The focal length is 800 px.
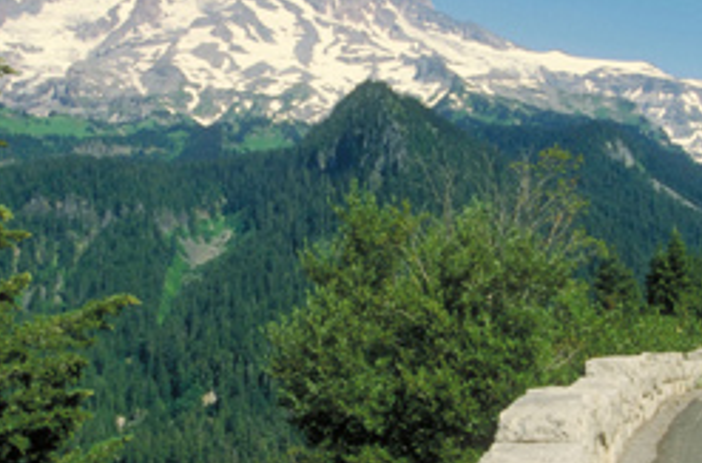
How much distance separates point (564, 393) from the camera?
26.6 ft

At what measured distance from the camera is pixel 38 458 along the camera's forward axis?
581 inches

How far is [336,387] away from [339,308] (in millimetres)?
8226

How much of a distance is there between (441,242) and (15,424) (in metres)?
7.97

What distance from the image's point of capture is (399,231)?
21486 millimetres

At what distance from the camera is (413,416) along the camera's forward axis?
8.90 meters

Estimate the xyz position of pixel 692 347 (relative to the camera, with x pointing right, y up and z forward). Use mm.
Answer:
(8394, -2890, 19400)

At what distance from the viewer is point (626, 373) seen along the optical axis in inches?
419

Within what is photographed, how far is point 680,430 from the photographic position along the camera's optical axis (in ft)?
37.4

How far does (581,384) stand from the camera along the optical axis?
902cm

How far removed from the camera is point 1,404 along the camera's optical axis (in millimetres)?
14410

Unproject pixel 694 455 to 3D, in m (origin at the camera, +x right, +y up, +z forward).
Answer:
(4.19, -2.74, 9.58)

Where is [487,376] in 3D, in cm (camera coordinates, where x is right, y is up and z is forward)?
(161, -171, 933)

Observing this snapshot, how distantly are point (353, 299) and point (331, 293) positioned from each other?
137 cm

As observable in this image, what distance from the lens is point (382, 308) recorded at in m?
11.8

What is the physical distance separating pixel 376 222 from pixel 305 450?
9103 mm

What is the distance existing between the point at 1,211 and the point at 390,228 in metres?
10.2
